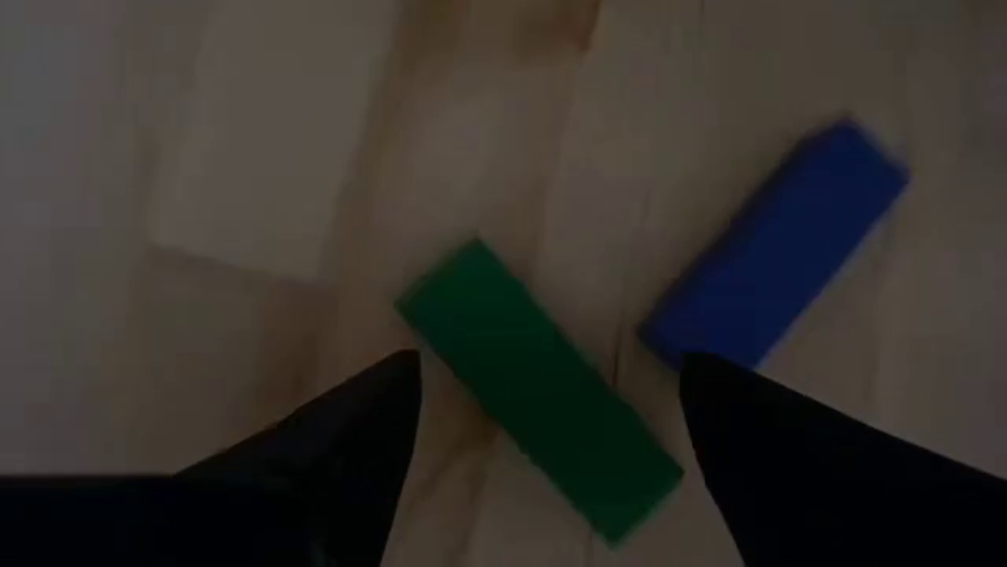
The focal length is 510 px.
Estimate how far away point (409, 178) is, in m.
0.129
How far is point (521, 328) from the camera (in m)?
0.116
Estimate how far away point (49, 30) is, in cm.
12.2
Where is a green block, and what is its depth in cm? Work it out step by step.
Location: (535, 396)
Endpoints: (433, 268), (651, 514)
Span in pixels = √((651 - 433)² + (514 - 268)²) = 329 px
Actual span ≈ 7.6 cm
Depth = focal length × actual span / span in pixels = 510 × 7.6 / 329 = 11.8 cm
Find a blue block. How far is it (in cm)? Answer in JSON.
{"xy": [771, 254], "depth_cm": 12.2}
